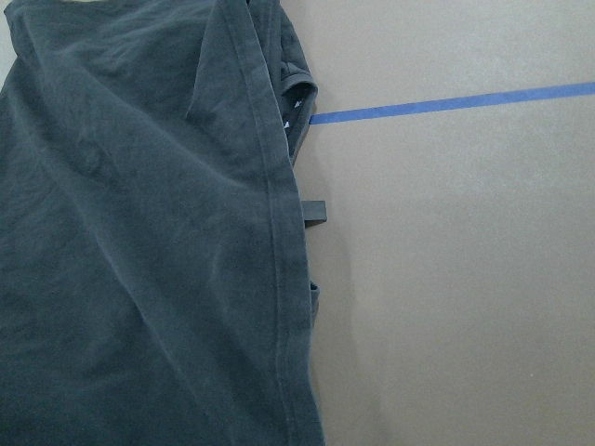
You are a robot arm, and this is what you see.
Along the viewing direction, how far away is point (x=86, y=231)? Give it in metres. Number only.
0.350
Point (x=218, y=347) and point (x=425, y=66): how much farther off is the second one? Give it in metres. Number only.
0.070
i need the depth for point (x=350, y=317)
Give it in metres. Number only.
0.284
Checking: how far is point (x=274, y=139) from my camera right now? Give it in metres. Number only.
0.333
Where along the depth axis is point (x=386, y=37), counting from the camera? Give it in metres. Number only.
0.367
In this picture, how far from the camera is point (x=320, y=97)? Give it in metres. Number only.
0.361
Give an estimate of the distance between point (x=350, y=317) and point (x=86, y=231). Give it in metres. Number only.
0.224
